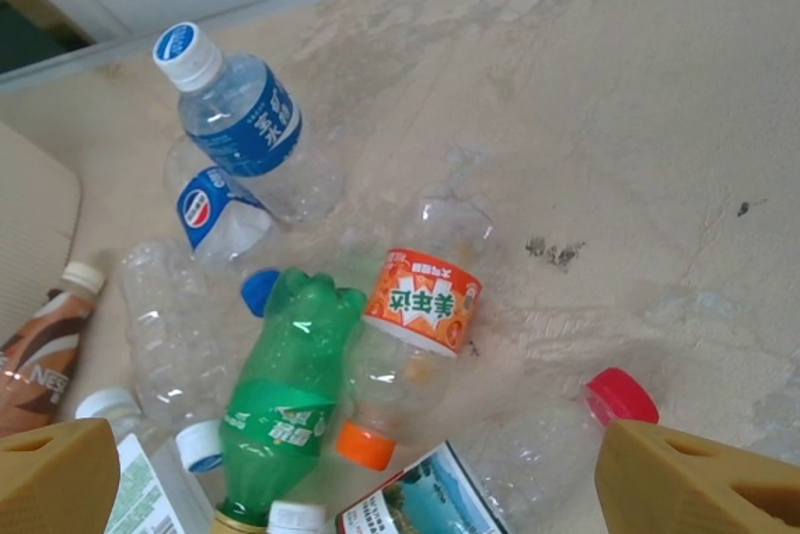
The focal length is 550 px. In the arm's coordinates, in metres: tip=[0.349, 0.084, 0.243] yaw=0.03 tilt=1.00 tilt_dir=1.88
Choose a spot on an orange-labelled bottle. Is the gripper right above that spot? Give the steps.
Orange-labelled bottle: pixel (421, 313)
Spot straight below the gripper: (528, 499)
Error right in the image ~ -0.038 m
Error up in the image ~ 0.087 m
Image right, in the arm's axes = (cos(yaw), sin(yaw)) = (cos(0.03), sin(0.03)) = (1.000, 0.030)
Image up, in the arm's axes = (-sin(yaw), cos(yaw)) = (-0.030, 1.000)
Move = error right * image right + error up * image up = -0.038 * (1.000, 0.030) + 0.087 * (-0.030, 1.000) = (-0.041, 0.086) m
Target = tip + move = (0.349, 0.084) + (-0.041, 0.086) = (0.308, 0.170) m
Length of the move = sqrt((-0.041)**2 + 0.086**2) = 0.095 m
Lined up (within 0.02 m)? 0.095 >= 0.02, so no
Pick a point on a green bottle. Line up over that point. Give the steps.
Green bottle: pixel (279, 404)
Spot straight below the gripper: (528, 499)
Error right in the image ~ -0.123 m
Error up in the image ~ 0.048 m
Image right, in the arm's axes = (cos(yaw), sin(yaw)) = (cos(0.03), sin(0.03)) = (1.000, 0.030)
Image up, in the arm's axes = (-sin(yaw), cos(yaw)) = (-0.030, 1.000)
Move = error right * image right + error up * image up = -0.123 * (1.000, 0.030) + 0.048 * (-0.030, 1.000) = (-0.124, 0.044) m
Target = tip + move = (0.349, 0.084) + (-0.124, 0.044) = (0.225, 0.128) m
Length of the move = sqrt((-0.124)**2 + 0.044**2) = 0.132 m
Lined up before the move (within 0.02 m)? 0.132 >= 0.02, so no
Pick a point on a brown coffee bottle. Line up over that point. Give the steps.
Brown coffee bottle: pixel (20, 362)
Spot straight below the gripper: (528, 499)
Error right in the image ~ -0.358 m
Error up in the image ~ 0.097 m
Image right, in the arm's axes = (cos(yaw), sin(yaw)) = (cos(0.03), sin(0.03)) = (1.000, 0.030)
Image up, in the arm's axes = (-sin(yaw), cos(yaw)) = (-0.030, 1.000)
Move = error right * image right + error up * image up = -0.358 * (1.000, 0.030) + 0.097 * (-0.030, 1.000) = (-0.361, 0.086) m
Target = tip + move = (0.349, 0.084) + (-0.361, 0.086) = (-0.012, 0.170) m
Length of the move = sqrt((-0.361)**2 + 0.086**2) = 0.371 m
Lined up before the move (within 0.02 m)? 0.371 >= 0.02, so no
